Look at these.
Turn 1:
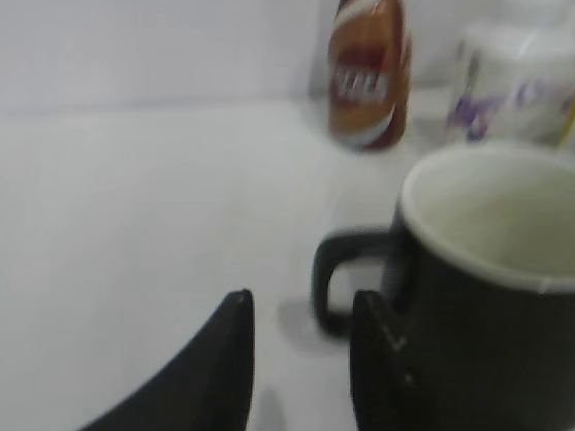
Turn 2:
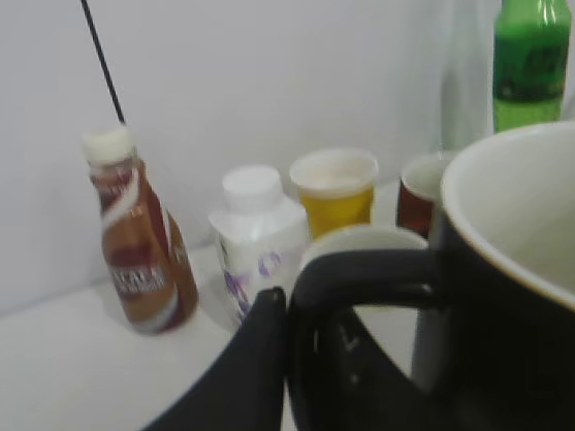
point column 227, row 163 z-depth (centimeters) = 47.1
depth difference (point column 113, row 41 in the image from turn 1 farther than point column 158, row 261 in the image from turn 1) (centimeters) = 11.5
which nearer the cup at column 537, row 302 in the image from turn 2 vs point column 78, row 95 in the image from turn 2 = cup at column 537, row 302 in the image from turn 2
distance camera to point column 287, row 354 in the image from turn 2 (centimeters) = 10.2
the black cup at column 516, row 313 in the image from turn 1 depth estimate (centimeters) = 15.0
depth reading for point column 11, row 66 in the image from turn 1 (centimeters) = 40.1
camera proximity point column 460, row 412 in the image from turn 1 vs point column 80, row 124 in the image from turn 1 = point column 460, row 412 in the image from turn 1
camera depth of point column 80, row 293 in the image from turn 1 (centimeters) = 26.3
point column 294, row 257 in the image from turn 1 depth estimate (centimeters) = 27.7
